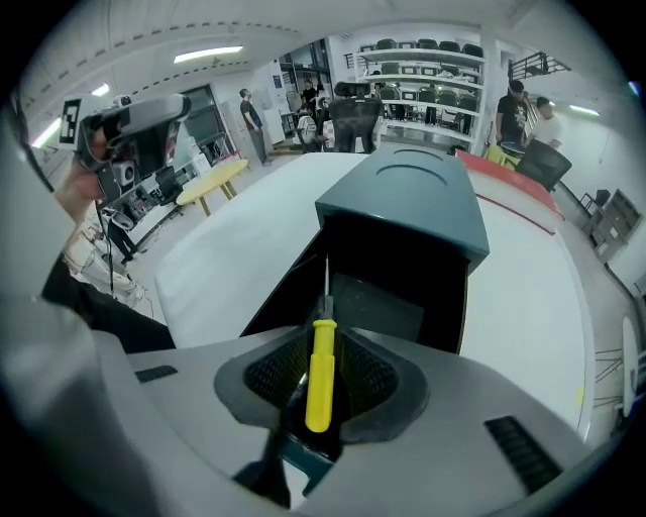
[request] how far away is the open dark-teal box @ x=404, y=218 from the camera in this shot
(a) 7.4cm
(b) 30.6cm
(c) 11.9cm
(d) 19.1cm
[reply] (c)
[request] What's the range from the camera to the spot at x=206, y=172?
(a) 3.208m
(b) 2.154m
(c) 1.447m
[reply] (a)
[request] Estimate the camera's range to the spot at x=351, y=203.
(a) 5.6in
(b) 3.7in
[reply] (a)
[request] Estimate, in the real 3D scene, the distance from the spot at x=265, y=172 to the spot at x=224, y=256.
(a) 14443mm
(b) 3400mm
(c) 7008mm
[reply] (b)
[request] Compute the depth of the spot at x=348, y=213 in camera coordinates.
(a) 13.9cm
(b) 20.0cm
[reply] (a)
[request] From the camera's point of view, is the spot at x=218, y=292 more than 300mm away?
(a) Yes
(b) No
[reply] (b)
